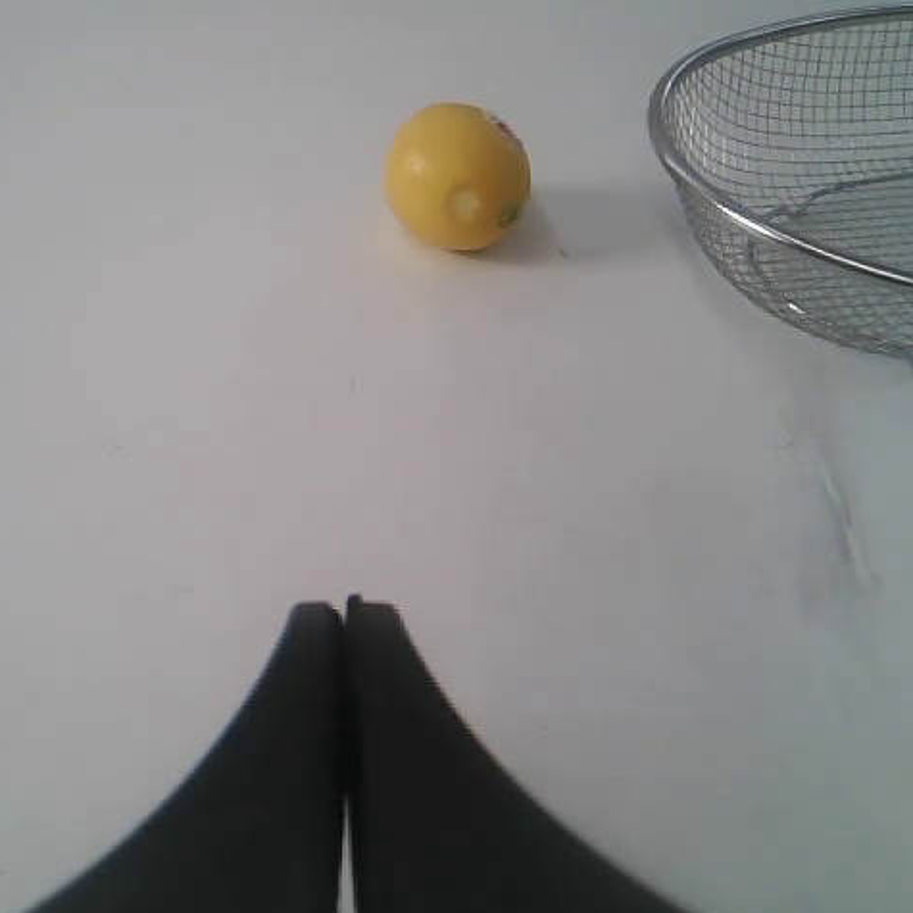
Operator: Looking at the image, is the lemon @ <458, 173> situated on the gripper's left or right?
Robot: Right.
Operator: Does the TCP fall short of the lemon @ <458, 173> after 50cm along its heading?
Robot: Nope.
